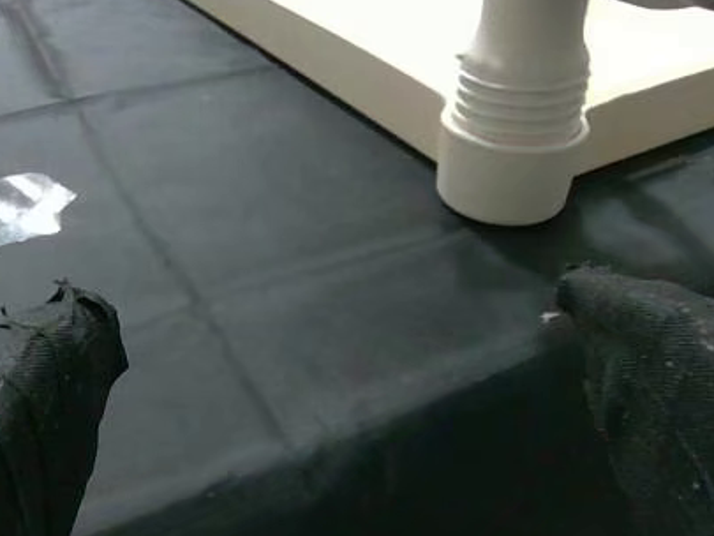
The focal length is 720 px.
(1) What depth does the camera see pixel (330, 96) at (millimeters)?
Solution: 403mm
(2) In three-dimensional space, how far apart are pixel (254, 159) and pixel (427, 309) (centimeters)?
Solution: 13.1cm
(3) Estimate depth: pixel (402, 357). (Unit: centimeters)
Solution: 23.4cm
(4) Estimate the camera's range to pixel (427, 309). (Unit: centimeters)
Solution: 25.4cm
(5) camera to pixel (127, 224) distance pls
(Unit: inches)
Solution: 11.5in
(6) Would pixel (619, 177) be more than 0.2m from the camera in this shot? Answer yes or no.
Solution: yes
